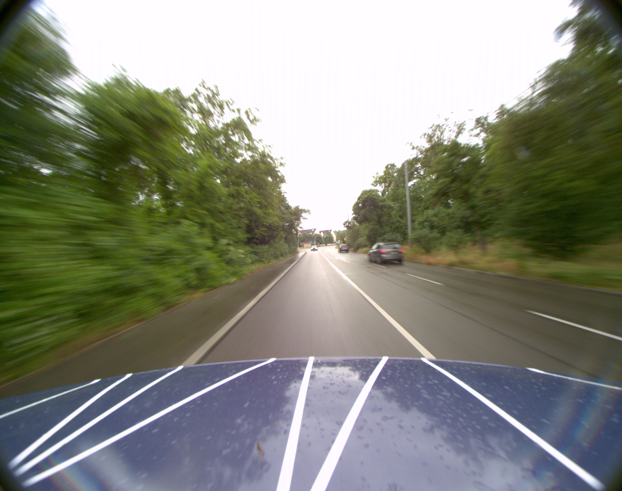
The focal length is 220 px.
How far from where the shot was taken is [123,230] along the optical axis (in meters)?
5.97

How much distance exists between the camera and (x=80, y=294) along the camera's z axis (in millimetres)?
3379

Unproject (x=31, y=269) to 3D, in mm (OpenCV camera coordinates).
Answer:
(-3442, 263, 2675)

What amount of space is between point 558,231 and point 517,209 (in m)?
1.39

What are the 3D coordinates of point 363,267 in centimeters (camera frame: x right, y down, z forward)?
(353, 133, 1512)

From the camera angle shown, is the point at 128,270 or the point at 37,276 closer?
the point at 37,276

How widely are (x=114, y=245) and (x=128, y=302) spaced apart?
4.15 ft

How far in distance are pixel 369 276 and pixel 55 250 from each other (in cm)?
1015

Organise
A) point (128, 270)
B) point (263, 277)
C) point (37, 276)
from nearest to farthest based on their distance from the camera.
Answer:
point (37, 276) → point (128, 270) → point (263, 277)

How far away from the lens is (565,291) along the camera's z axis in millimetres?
6466

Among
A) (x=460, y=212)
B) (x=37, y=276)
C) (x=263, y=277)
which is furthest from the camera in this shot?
(x=460, y=212)

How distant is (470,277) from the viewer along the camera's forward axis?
10.6 metres

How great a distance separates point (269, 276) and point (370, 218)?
17781 millimetres

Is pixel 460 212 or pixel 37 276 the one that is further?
pixel 460 212

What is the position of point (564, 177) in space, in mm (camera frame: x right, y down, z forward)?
(8092, -2259, 6999)

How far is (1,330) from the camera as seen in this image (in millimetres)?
2545

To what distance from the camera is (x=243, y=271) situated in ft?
36.0

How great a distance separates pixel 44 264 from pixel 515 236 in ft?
41.8

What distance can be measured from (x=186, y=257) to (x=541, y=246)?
12297mm

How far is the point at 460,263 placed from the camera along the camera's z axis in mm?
11331

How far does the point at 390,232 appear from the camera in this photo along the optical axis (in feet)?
81.9

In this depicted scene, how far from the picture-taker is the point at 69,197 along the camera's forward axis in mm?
3802

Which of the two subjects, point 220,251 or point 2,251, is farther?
point 220,251
